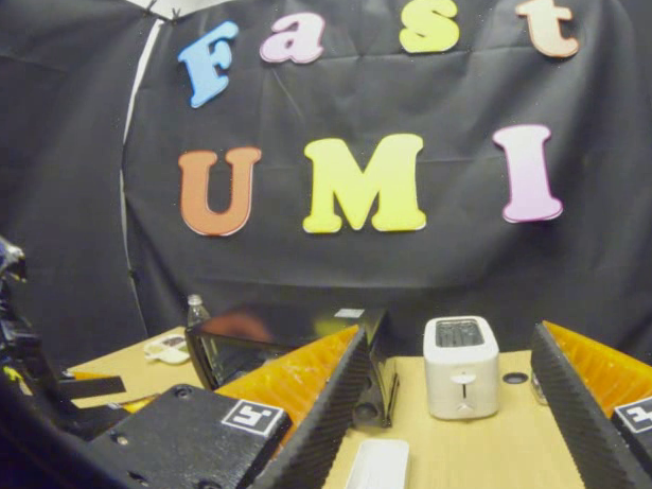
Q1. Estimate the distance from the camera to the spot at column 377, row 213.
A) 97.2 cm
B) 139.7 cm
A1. A

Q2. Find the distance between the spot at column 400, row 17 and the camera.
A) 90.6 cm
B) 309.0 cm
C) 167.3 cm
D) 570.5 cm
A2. A

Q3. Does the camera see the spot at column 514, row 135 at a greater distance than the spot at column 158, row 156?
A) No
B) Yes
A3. A

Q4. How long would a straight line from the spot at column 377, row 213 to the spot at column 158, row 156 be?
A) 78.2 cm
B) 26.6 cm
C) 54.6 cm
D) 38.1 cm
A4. A

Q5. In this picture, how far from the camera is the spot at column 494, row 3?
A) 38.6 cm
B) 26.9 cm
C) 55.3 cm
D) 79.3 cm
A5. D

